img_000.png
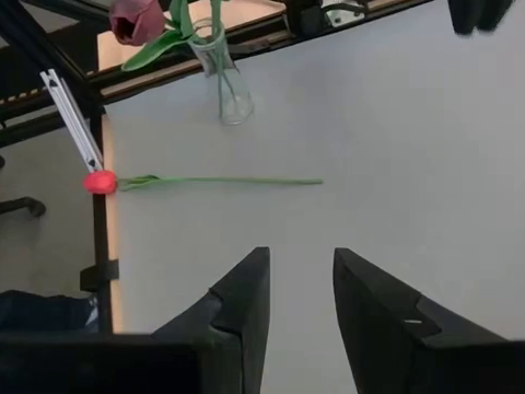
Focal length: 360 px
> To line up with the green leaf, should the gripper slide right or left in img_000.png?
left
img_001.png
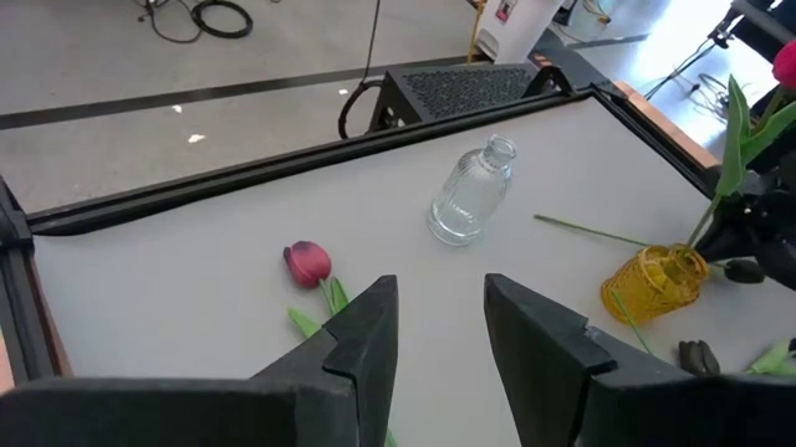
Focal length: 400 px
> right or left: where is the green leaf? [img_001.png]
right
